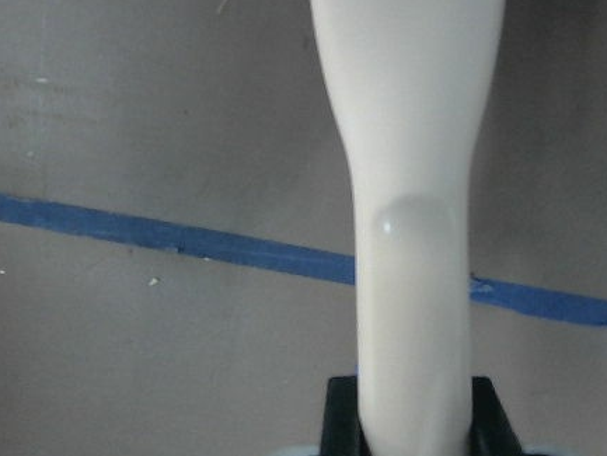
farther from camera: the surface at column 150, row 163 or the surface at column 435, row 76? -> the surface at column 150, row 163
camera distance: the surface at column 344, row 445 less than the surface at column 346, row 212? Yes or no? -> yes
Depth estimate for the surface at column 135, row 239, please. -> about 21.4 centimetres
